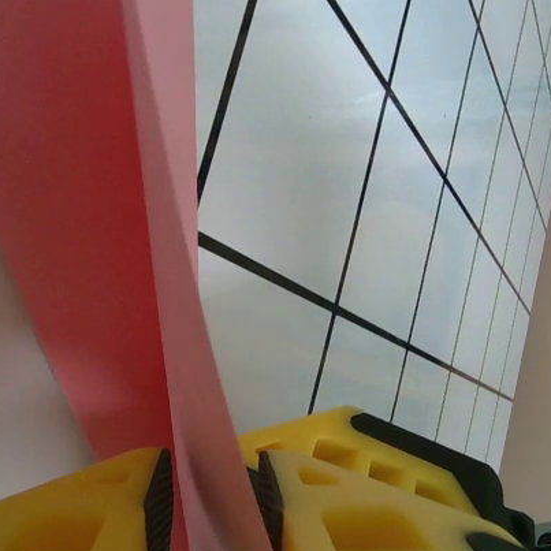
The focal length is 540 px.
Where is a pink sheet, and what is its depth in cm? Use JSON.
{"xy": [17, 28], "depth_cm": 10.2}
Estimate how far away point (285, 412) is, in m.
0.20
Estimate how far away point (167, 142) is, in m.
0.14
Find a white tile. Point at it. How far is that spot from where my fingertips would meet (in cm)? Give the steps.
Where the fingertips would meet: at (216, 473), depth ~ 9.4 cm
White tile: at (287, 171), depth ~ 18.3 cm
Ahead = object depth - fingertip depth = 18.3 - 9.4 = 8.9 cm
Right of the fingertips ~ 2.6 cm
Down from the fingertips ~ -7.0 cm
Distance = sqrt(ahead**2 + right**2 + down**2) = sqrt(8.9**2 + 2.6**2 + (-7.0)**2) = 11.6 cm
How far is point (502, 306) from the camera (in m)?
0.49
